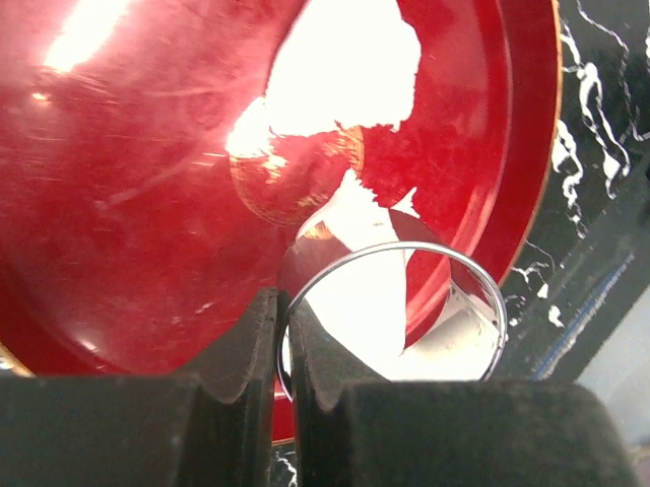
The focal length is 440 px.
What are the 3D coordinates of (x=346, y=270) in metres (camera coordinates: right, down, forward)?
(0.007, 0.009, 0.144)

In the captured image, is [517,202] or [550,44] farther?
[517,202]

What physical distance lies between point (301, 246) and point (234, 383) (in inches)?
3.09

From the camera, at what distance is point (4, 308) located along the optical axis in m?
0.163

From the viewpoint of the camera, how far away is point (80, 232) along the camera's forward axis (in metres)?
0.179

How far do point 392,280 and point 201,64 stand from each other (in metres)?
0.120

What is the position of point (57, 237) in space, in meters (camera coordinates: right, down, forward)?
(-0.112, -0.002, 0.175)

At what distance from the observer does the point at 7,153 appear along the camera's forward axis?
0.157 meters

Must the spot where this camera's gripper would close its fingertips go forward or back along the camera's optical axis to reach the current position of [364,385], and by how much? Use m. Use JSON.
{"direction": "back", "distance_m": 0.114}

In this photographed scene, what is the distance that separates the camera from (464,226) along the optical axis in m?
0.285

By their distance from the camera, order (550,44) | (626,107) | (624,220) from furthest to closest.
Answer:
(624,220)
(626,107)
(550,44)

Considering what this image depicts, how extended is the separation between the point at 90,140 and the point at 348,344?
0.129 meters

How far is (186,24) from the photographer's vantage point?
17.5 centimetres

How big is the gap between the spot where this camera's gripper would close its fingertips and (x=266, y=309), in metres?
0.028

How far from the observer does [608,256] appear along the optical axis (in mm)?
381

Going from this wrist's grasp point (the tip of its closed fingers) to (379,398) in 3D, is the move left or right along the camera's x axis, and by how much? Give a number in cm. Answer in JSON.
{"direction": "right", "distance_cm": 1.9}

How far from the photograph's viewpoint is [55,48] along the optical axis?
0.155 m

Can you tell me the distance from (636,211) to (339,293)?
34.3 cm

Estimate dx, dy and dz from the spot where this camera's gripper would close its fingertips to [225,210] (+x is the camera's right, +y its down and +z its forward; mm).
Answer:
(-32, -35, 58)

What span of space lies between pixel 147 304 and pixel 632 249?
1.296ft

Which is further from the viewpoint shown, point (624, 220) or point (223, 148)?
point (624, 220)

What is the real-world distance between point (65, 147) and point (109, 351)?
0.096 metres

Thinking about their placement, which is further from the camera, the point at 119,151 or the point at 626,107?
the point at 626,107

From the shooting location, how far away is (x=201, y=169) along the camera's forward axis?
19.5 cm

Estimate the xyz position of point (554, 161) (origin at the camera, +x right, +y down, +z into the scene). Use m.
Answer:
(0.155, -0.056, 0.311)

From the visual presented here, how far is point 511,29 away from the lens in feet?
0.820

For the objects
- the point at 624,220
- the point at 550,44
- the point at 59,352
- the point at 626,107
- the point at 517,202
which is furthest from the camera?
the point at 624,220
